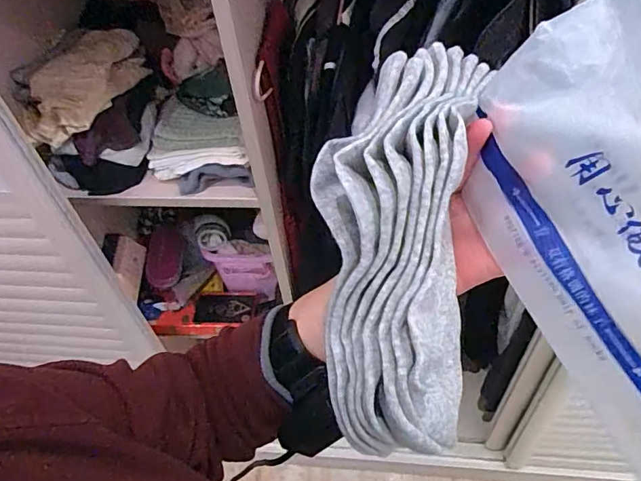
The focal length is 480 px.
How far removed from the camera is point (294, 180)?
0.769 metres

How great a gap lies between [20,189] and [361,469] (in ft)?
3.644

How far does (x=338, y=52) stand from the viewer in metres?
0.655

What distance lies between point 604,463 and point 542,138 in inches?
46.25

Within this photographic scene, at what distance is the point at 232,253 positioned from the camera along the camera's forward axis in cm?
98.3

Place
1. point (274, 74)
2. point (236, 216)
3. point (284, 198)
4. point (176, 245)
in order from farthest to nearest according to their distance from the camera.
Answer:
point (176, 245)
point (236, 216)
point (284, 198)
point (274, 74)

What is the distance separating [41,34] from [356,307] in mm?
854

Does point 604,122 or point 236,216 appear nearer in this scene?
point 604,122

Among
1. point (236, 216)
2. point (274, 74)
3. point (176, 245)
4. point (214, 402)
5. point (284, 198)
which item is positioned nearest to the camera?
point (214, 402)

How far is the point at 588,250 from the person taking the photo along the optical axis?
0.235 m

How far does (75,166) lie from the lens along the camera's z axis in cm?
77.7

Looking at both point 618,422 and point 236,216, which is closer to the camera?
point 618,422

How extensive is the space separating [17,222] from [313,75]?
0.482 meters

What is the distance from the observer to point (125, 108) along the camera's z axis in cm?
76.7

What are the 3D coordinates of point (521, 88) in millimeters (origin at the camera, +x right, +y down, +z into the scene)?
(103, -78, 244)

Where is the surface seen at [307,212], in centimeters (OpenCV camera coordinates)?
(-2.1, -4.7, 79.5)

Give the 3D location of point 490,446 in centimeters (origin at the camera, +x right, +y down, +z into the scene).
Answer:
(42.9, 52.2, 121.0)

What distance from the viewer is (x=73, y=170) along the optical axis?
0.781 metres

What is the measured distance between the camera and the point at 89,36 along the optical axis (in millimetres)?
824

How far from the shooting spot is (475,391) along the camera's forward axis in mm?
1335

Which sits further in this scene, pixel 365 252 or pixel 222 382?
pixel 222 382

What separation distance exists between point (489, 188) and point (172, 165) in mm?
594
